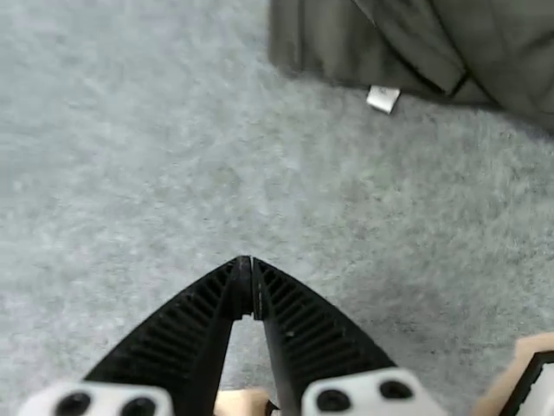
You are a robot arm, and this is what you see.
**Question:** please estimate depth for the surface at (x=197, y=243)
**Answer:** 0.234 m.

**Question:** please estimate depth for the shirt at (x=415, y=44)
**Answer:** 0.212 m.

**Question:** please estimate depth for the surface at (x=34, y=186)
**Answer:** 0.229 m.

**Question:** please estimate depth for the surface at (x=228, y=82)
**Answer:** 0.218 m.

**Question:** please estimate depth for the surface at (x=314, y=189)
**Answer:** 0.228 m.

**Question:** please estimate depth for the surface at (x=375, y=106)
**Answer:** 0.220 m.

